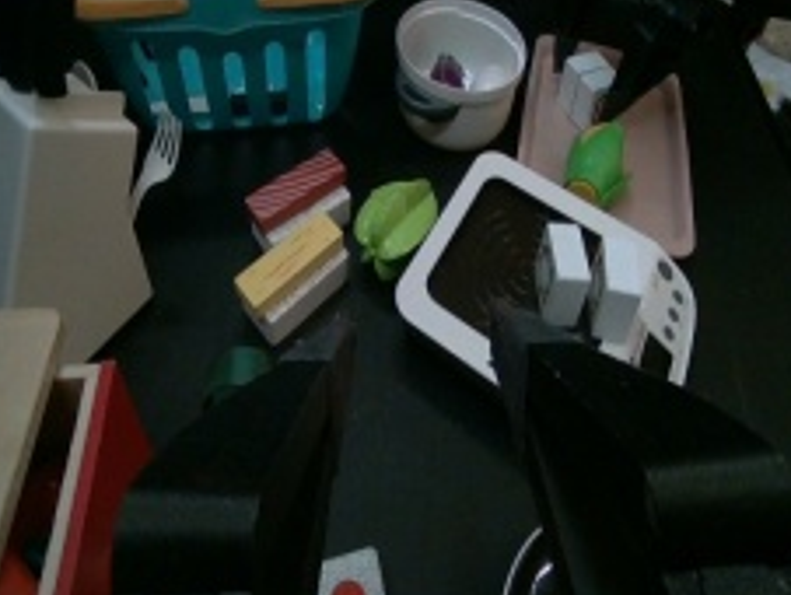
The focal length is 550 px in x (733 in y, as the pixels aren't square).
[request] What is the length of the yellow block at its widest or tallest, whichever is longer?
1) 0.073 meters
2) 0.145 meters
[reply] 1
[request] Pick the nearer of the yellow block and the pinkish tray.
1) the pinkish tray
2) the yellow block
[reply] 2
